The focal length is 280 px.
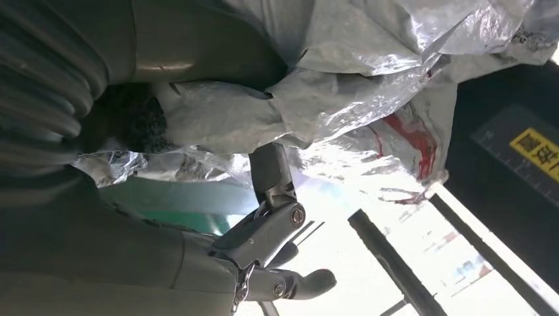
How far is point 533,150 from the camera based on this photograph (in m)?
0.247

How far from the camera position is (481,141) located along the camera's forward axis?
27.0 centimetres

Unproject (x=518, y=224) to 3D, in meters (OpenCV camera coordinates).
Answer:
(0.208, 0.054, 0.245)

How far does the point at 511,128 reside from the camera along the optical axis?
0.258m

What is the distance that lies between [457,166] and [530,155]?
2.20 inches

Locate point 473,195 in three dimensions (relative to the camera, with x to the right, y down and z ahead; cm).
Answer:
(18.4, 3.2, 26.7)

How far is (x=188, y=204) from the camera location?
343 mm

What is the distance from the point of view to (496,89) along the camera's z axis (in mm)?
268

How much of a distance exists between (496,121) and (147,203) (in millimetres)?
355

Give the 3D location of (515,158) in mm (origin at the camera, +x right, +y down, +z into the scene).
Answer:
(213, -3, 253)

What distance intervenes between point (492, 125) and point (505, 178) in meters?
0.051

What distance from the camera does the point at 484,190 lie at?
10.34 inches

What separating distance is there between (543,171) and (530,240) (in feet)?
0.197

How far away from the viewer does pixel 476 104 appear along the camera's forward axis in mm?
275

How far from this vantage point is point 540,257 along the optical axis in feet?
0.769

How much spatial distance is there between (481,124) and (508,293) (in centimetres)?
246.3

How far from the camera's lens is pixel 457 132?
28.2 centimetres
